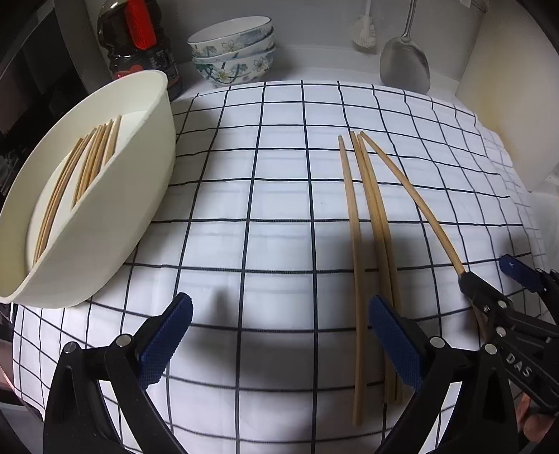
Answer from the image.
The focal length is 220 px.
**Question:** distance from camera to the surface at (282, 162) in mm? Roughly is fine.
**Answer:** That's 190 mm.

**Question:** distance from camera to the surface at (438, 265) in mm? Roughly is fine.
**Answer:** That's 139 mm.

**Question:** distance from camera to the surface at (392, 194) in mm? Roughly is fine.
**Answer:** That's 170 mm.

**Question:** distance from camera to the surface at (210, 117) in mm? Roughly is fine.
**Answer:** That's 226 mm.

